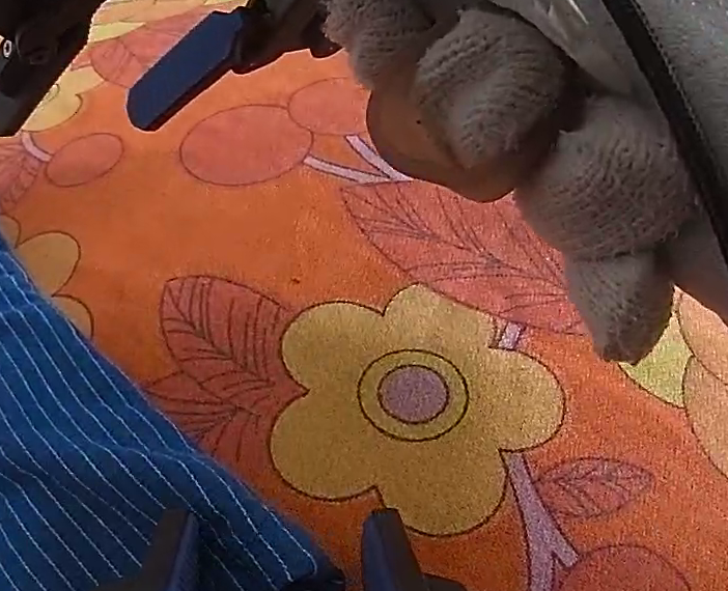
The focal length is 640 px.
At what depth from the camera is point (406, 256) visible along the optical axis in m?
0.185

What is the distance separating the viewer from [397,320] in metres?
0.169

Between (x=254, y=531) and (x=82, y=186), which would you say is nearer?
(x=254, y=531)

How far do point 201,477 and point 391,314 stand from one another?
70 millimetres

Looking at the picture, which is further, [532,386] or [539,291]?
[539,291]

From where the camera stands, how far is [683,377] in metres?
0.158

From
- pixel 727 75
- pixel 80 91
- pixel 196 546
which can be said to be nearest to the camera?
pixel 727 75

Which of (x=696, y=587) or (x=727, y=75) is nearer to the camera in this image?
(x=727, y=75)

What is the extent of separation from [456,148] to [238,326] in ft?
0.288

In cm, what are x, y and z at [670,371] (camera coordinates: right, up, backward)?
(8.4, -1.9, -15.9)

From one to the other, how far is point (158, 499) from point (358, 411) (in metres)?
0.053

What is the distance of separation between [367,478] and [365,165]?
0.373ft

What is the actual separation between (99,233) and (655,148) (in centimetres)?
16.9

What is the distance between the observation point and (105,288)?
177 mm

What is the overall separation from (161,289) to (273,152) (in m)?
0.070

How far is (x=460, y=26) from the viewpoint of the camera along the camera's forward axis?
93 mm

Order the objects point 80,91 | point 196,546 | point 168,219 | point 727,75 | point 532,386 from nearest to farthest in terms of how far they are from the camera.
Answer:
point 727,75
point 196,546
point 532,386
point 168,219
point 80,91

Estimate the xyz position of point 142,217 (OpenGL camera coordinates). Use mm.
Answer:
(-71, 27, -199)

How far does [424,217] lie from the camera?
0.197m

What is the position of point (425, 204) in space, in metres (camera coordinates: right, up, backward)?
(0.020, 0.029, -0.201)

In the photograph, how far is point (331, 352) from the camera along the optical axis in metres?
0.162

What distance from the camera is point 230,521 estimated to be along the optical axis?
11.5cm

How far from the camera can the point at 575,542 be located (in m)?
0.129
